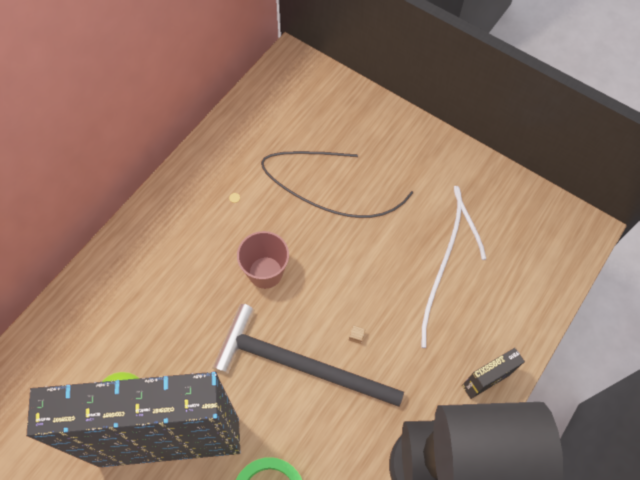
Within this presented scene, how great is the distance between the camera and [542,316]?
1.124 metres

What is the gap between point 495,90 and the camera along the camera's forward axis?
3.714 ft

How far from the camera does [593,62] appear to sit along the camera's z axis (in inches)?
97.40

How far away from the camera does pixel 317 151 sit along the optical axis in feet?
4.084

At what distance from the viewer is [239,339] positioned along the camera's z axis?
1074 millimetres

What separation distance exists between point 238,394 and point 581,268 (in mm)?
607

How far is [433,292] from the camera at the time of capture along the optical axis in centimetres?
113.1

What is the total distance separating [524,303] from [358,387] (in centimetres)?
31.5

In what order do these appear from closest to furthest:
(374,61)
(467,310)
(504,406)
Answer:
1. (504,406)
2. (467,310)
3. (374,61)

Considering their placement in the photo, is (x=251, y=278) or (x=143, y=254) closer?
(x=251, y=278)

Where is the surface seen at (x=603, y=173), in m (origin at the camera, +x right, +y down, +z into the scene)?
(0.466, -0.109, 1.131)

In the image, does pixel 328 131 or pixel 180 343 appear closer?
pixel 180 343

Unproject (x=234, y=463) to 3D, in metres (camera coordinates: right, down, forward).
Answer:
(-0.127, 0.332, 1.020)

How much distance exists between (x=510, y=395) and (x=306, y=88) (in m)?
0.665

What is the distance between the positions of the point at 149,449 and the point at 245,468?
155mm

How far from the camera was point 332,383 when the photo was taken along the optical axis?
3.519 feet

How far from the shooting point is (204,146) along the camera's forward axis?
1251 millimetres
